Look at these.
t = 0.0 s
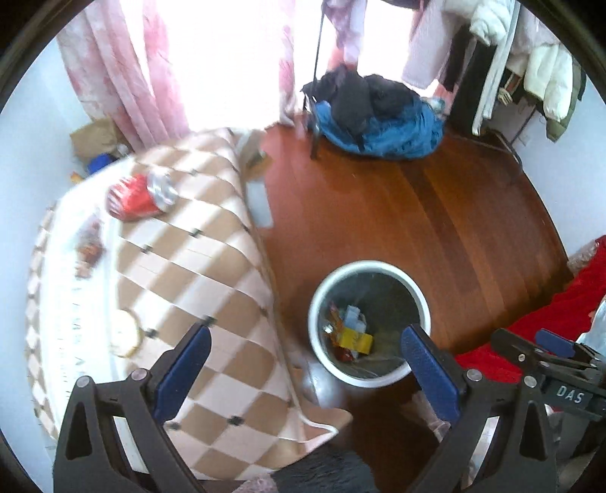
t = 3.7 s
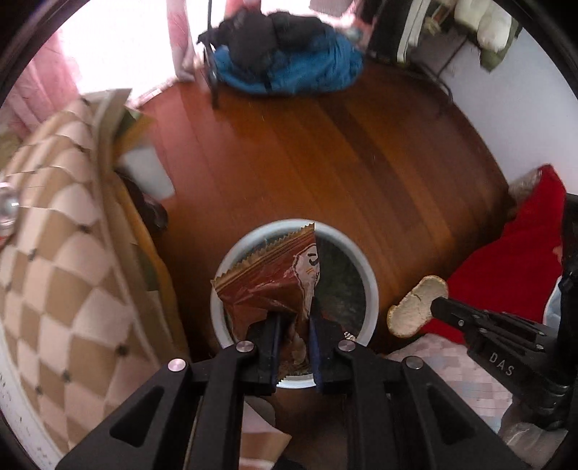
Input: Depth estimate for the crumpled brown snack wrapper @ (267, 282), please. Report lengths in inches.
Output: 3.8
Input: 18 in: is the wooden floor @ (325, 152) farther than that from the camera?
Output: yes
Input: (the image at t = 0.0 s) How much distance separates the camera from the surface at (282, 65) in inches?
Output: 27.1
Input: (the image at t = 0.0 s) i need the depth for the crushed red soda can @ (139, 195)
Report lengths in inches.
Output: 10.4
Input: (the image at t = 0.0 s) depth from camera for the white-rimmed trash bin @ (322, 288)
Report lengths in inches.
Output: 17.3
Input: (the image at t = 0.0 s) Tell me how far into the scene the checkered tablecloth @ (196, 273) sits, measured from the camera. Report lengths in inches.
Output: 10.6
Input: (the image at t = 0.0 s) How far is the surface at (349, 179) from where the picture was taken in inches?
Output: 35.1
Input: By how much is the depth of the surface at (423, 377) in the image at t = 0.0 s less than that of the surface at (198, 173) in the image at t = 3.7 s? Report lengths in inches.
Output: 21.4
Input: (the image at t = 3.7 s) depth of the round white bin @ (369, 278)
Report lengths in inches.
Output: 12.9
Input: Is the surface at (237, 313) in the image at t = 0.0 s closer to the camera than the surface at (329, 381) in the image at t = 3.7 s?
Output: no
